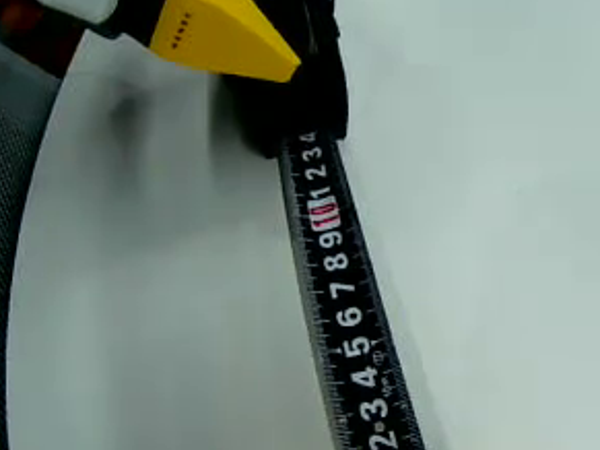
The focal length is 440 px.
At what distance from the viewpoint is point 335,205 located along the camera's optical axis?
0.500 ft

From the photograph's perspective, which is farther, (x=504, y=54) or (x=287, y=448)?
(x=504, y=54)

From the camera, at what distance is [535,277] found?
0.447 feet

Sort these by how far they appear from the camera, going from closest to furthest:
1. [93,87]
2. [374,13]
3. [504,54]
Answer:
[504,54]
[374,13]
[93,87]

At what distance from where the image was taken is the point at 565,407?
11.2 cm

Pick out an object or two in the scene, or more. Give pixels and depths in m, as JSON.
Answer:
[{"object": "case", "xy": [310, 93], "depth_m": 0.166}]

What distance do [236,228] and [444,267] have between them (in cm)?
8.4

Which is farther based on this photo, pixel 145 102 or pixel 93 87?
pixel 93 87

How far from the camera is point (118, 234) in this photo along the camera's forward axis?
0.641 feet

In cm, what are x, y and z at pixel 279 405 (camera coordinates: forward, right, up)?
(13.9, -0.9, -6.0)

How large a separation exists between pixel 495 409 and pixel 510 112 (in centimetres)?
12.7

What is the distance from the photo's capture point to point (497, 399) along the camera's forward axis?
12.0 centimetres

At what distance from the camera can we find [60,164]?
239mm

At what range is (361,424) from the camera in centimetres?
11.5

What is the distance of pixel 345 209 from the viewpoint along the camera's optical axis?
151mm

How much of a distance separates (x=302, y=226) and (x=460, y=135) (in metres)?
0.080

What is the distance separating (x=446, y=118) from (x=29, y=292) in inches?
8.71

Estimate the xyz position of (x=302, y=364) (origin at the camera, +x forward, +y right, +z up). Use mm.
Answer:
(144, 0, -47)
